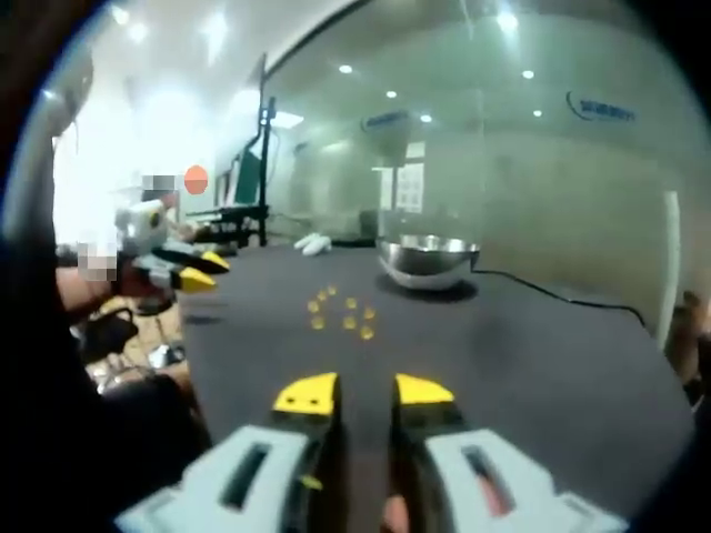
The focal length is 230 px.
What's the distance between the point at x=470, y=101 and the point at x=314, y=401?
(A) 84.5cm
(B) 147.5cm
A
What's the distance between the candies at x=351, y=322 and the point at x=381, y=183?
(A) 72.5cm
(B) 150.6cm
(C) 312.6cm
A
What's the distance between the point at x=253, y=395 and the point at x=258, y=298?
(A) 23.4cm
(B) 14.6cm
A
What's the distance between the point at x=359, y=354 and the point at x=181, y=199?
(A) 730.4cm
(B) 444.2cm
B
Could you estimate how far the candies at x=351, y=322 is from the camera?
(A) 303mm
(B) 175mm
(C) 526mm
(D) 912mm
A
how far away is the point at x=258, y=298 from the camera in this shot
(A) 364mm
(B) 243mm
A
